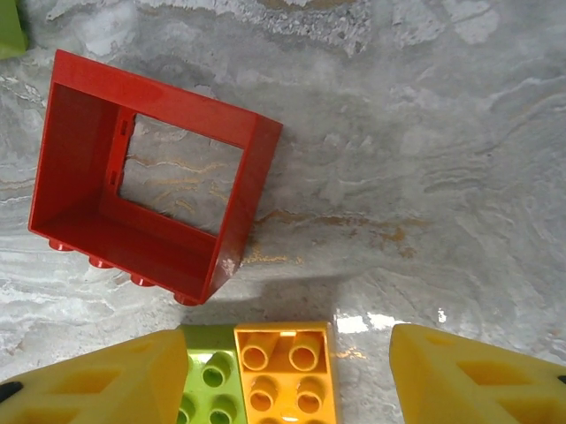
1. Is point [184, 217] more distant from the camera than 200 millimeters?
no
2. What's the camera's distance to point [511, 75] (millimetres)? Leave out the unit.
104
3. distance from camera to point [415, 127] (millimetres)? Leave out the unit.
112
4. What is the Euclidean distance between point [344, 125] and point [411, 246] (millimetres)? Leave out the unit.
47
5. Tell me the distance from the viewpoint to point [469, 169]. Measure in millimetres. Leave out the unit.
110
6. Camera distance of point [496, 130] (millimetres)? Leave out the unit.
107
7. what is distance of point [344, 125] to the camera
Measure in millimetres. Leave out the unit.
116
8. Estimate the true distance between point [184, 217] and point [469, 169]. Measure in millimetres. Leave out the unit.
102
